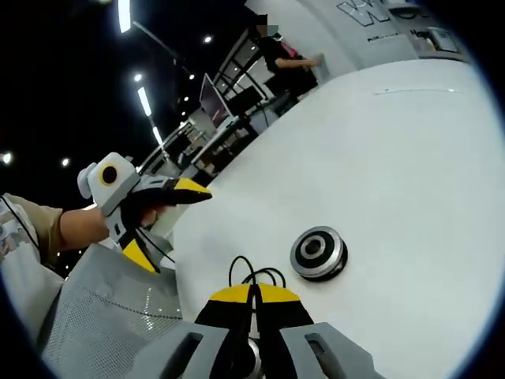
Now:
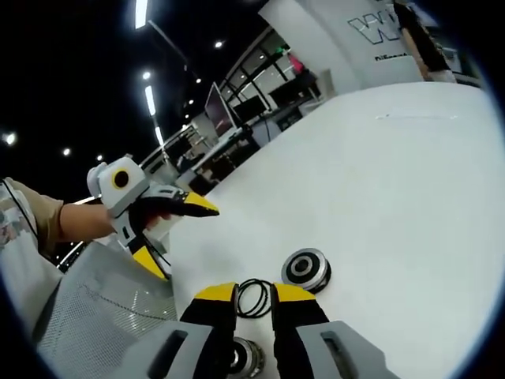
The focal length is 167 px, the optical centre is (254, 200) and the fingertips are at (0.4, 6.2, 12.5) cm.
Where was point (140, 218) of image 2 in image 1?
[135, 214]
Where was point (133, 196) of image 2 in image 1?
[124, 191]
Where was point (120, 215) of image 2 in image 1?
[112, 213]
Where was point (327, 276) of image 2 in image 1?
[344, 258]
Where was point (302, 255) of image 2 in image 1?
[313, 234]
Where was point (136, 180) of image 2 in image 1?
[126, 174]
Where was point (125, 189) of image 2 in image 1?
[115, 185]
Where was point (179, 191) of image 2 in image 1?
[169, 179]
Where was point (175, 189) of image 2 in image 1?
[166, 178]
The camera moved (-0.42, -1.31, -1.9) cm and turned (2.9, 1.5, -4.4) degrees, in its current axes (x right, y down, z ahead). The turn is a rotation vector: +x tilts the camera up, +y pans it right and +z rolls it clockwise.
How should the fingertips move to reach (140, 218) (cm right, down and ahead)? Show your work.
In image 1: (135, 214)
Lens distortion: too large to triangulate
Estimated depth ≈ 20.9 cm
Right of the camera ≈ -17.1 cm
Down from the camera ≈ 2.7 cm
From the fingertips = (right, down, depth) − fingertips = (-17.1, 2.7, 20.9) − (0.4, 6.2, 12.5) = (-17.5, -3.5, 8.4) cm
Between the fingers? no
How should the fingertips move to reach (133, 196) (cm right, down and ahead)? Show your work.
In image 1: (124, 191)
Lens distortion: too large to triangulate
Estimated depth ≈ 18.7 cm
Right of the camera ≈ -16.6 cm
Down from the camera ≈ -0.6 cm
From the fingertips = (right, down, depth) − fingertips = (-16.6, -0.6, 18.7) − (0.4, 6.2, 12.5) = (-17.0, -6.8, 6.2) cm
Between the fingers? no
